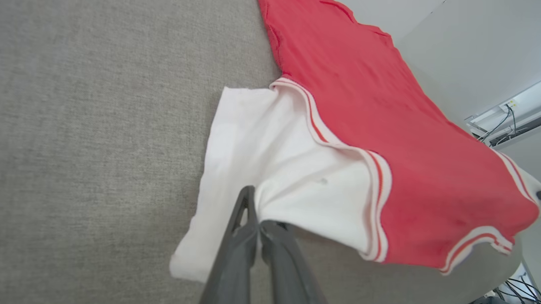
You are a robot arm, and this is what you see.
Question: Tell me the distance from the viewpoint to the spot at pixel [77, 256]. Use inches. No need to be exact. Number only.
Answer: 4

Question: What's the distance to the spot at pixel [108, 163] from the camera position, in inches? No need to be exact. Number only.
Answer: 5

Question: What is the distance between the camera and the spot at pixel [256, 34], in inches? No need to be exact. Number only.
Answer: 9

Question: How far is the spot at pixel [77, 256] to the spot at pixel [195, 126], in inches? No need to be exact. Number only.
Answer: 4

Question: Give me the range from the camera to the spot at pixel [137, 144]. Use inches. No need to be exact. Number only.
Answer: 5

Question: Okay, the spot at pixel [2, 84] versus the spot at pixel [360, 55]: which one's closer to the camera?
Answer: spot at pixel [2, 84]

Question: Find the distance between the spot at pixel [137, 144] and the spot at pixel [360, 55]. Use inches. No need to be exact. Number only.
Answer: 11

